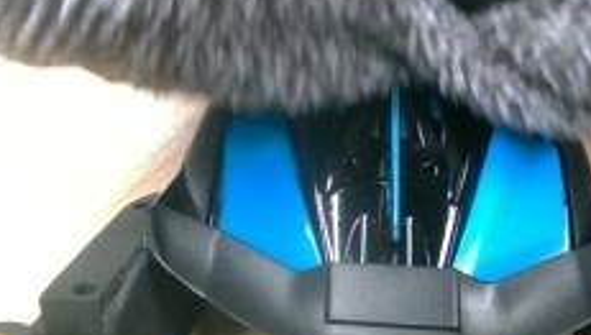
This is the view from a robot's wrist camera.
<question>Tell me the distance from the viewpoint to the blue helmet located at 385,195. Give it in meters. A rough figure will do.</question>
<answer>Roughly 0.08 meters.</answer>
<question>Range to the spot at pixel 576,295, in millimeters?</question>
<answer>Roughly 65 millimeters from the viewpoint.</answer>
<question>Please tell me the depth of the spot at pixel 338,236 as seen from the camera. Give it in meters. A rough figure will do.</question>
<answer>The depth is 0.07 meters.</answer>
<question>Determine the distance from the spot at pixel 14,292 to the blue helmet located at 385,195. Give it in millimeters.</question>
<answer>It's about 77 millimeters.</answer>
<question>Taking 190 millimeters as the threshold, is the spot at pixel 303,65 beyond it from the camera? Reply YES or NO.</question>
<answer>NO</answer>
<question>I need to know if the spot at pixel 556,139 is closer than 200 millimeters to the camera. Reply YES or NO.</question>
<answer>YES</answer>
